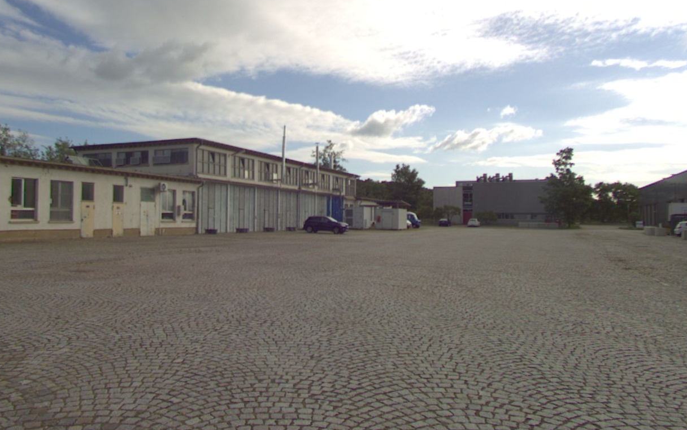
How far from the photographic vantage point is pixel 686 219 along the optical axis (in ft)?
223

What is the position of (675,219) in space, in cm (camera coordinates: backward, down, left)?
(-6811, 36, -3682)

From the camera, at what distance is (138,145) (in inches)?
1735

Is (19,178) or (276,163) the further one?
(276,163)

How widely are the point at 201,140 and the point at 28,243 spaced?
1767 centimetres

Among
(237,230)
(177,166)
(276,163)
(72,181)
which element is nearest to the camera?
(72,181)

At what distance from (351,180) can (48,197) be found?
53.1 metres

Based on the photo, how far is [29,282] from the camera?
36.2 ft

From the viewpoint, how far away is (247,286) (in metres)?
11.2

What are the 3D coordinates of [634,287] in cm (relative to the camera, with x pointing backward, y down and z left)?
(-1424, 162, -677)

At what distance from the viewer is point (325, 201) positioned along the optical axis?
70526 mm

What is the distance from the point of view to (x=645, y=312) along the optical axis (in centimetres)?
988

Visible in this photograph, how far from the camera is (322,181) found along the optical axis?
6911cm

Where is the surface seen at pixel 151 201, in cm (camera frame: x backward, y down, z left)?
(-3755, -87, 1324)

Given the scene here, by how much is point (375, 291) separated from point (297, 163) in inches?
1992

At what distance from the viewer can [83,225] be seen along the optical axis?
31.6 meters

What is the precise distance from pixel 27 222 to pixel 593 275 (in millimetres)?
26125

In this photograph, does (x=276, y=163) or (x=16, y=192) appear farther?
(x=276, y=163)

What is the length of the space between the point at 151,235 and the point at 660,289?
31.0 m

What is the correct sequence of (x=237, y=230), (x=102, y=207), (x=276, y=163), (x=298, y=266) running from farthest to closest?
(x=276, y=163), (x=237, y=230), (x=102, y=207), (x=298, y=266)

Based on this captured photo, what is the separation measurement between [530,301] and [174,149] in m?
37.8

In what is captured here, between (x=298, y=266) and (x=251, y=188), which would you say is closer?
(x=298, y=266)

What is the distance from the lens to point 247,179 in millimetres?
51369
